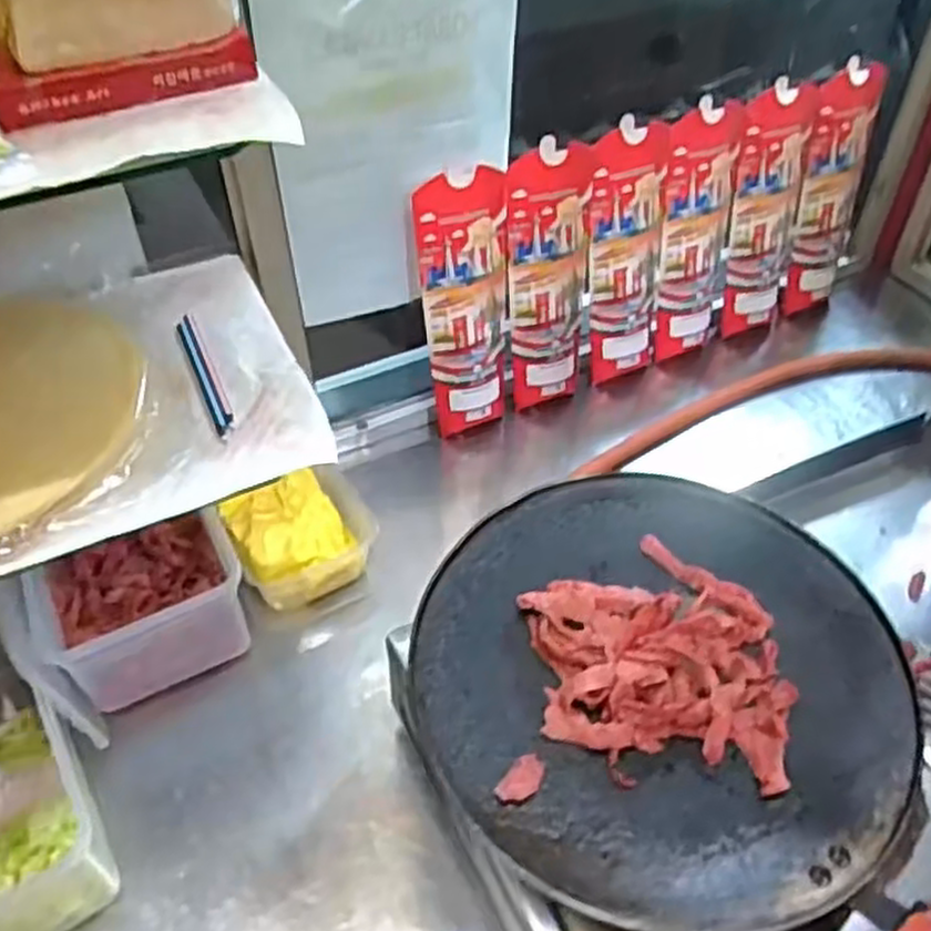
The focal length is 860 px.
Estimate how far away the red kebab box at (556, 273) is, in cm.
82.8
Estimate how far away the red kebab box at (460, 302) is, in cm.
80.3
